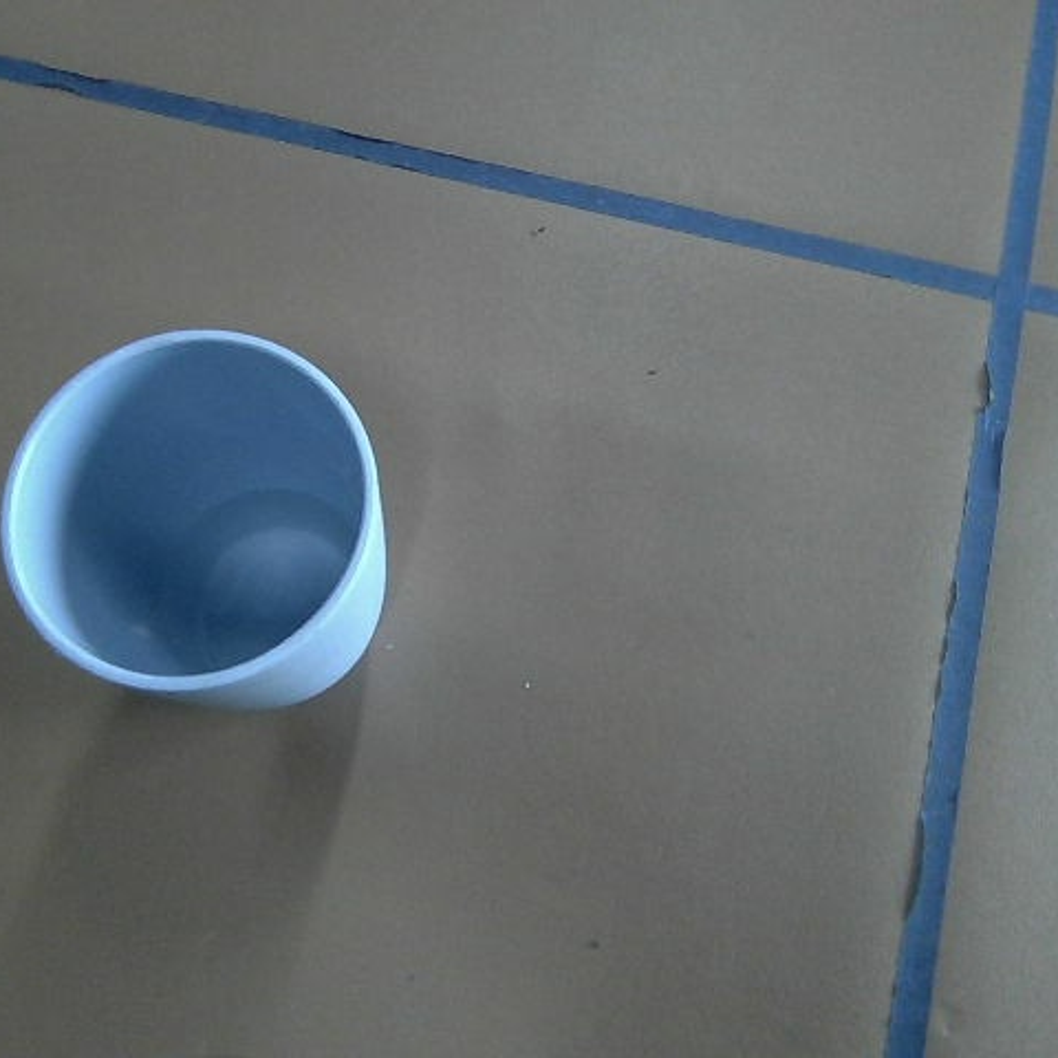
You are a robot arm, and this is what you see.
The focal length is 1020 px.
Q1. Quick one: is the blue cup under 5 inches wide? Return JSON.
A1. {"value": true}

